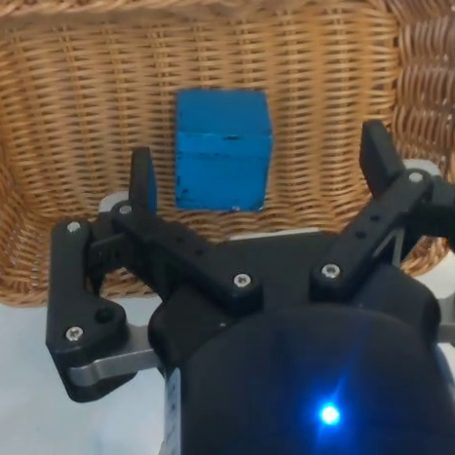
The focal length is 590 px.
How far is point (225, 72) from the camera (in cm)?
34.1
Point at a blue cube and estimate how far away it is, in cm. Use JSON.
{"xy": [223, 124], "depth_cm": 31.6}
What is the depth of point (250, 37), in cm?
33.0
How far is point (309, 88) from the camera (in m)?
0.349
